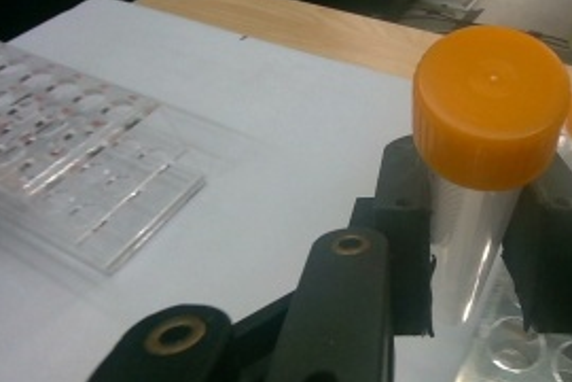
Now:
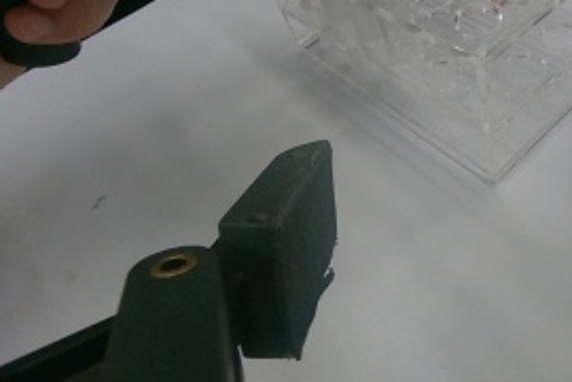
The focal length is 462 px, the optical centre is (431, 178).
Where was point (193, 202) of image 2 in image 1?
out of view
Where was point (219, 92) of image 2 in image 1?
out of view
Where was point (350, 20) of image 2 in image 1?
out of view
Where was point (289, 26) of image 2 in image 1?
out of view
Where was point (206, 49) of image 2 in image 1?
out of view
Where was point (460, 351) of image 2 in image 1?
out of view
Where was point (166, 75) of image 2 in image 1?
out of view
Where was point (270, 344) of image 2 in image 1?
on the gripper
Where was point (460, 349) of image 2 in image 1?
out of view
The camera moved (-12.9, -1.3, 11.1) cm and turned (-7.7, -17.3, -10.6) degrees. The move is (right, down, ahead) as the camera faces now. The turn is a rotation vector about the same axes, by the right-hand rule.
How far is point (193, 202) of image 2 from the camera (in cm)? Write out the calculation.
Match in image 1: out of view, so can't triangulate
Estimated depth ~ 22.3 cm
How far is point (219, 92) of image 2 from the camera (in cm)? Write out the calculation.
Match in image 1: out of view, so can't triangulate
Estimated depth ~ 26.8 cm
